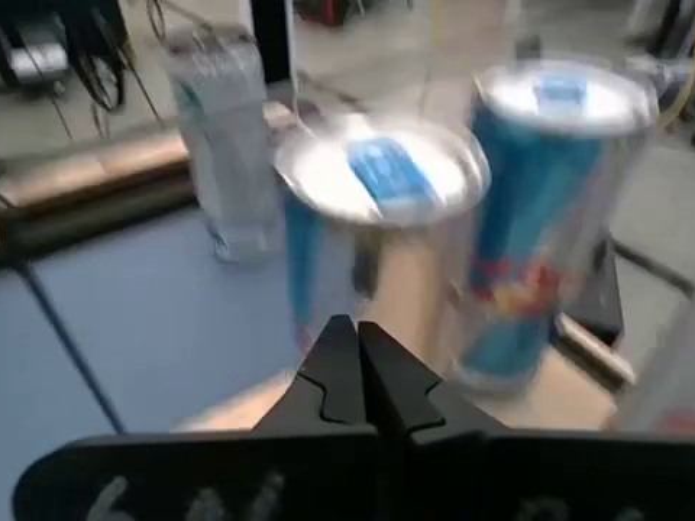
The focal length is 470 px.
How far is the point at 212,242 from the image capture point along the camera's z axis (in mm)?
385

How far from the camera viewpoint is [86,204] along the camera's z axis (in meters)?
0.405

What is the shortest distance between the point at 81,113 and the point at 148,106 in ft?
1.415

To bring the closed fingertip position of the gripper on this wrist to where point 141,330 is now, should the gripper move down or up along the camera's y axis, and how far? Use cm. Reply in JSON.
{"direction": "down", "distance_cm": 2.9}

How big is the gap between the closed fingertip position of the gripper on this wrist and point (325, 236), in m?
0.026

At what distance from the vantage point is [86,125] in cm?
233.5

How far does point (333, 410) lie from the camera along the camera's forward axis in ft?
0.213

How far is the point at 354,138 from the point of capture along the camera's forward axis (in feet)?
0.413

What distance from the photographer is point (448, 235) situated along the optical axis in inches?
4.39

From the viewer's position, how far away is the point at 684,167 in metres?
2.142

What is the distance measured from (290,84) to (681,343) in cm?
164.4

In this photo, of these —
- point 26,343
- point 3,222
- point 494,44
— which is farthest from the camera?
point 494,44

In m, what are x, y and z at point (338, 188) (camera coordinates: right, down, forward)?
(-0.002, -0.017, 0.110)

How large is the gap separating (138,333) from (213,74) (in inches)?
6.92

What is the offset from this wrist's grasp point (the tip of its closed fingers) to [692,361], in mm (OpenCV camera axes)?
(81, 5, 10)

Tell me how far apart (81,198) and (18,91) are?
10.090 ft

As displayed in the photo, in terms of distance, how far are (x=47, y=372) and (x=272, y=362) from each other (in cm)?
14.4

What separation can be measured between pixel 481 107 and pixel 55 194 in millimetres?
403

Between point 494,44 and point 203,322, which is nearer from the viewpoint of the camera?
point 203,322

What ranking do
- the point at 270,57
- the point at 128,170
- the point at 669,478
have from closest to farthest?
the point at 669,478 → the point at 128,170 → the point at 270,57

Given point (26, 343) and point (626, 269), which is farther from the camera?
point (626, 269)

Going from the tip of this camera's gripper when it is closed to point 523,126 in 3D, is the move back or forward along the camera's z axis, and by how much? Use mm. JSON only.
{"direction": "forward", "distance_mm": 30}

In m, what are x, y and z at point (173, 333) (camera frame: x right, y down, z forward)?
(-0.118, 0.050, 0.311)

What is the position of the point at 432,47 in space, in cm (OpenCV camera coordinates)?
(60.1, -153.4, 343.0)

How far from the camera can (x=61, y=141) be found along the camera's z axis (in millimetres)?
2199

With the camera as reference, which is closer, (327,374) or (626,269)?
(327,374)

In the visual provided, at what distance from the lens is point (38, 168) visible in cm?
46.6
